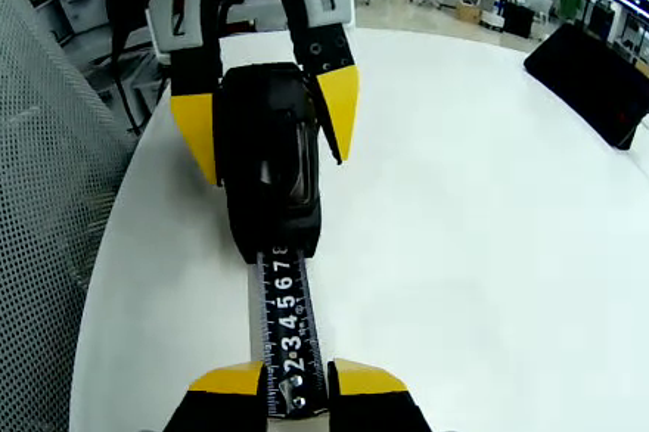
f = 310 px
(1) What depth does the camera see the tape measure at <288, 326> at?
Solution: ~12.6 cm
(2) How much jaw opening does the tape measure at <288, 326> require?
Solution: ~2.2 cm
